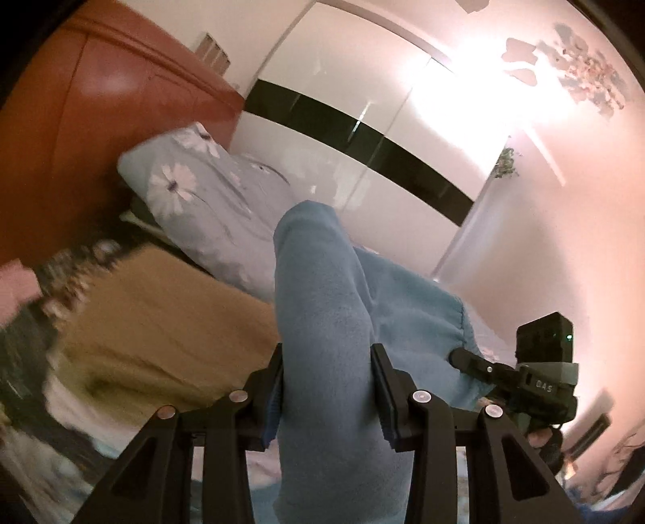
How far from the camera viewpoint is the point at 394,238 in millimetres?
2019

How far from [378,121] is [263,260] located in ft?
5.124

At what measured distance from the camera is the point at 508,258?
247.3 centimetres

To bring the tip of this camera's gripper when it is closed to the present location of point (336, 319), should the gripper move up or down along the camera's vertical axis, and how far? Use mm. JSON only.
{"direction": "up", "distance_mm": 20}

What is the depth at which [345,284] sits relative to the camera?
116 mm

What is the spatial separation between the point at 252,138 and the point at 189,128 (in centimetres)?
110.0

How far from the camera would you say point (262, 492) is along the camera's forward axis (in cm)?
24.0

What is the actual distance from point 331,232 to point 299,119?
1812 mm

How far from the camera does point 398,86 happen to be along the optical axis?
4.649 ft

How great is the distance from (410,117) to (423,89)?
1.040 ft

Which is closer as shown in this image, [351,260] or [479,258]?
[351,260]

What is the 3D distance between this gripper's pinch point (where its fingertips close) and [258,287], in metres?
0.528

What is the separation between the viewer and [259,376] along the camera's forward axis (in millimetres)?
88

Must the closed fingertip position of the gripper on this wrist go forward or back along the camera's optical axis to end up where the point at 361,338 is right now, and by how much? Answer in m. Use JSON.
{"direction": "back", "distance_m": 0.028}

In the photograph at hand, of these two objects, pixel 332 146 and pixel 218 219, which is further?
pixel 332 146

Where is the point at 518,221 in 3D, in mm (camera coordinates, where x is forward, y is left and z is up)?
(2431, -2502, 809)

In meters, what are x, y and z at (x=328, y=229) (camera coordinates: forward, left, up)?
(0.133, -0.001, 0.029)

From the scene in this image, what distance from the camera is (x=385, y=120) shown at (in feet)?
5.109

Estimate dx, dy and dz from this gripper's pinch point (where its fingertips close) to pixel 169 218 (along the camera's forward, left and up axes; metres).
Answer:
(0.368, 0.379, 0.192)

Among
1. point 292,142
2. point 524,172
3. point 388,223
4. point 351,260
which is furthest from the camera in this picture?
point 524,172

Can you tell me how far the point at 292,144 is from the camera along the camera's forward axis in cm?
159.3

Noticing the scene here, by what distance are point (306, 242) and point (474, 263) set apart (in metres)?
3.587

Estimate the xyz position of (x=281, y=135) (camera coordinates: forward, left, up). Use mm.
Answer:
(1549, 328, 1080)

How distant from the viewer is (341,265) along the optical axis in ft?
0.404

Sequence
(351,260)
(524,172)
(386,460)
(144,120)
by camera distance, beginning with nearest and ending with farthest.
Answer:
(386,460) < (351,260) < (144,120) < (524,172)

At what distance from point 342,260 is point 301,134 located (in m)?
1.806

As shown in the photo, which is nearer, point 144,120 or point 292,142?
point 144,120
